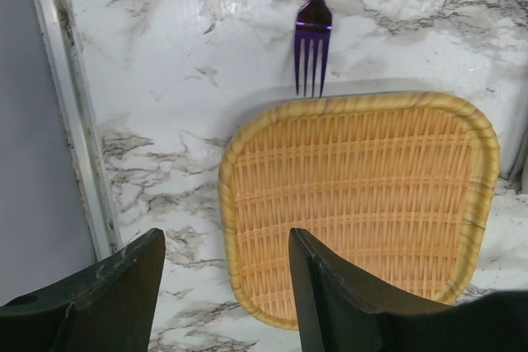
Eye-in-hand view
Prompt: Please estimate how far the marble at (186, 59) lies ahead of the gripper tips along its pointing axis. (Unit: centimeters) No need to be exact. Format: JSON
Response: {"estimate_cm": 14}

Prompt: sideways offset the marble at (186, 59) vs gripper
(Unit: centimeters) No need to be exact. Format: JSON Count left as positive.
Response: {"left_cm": 3}

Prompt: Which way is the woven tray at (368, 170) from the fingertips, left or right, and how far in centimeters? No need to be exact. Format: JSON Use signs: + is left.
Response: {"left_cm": -10}

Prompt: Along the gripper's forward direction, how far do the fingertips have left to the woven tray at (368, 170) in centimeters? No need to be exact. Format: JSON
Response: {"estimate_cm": 10}

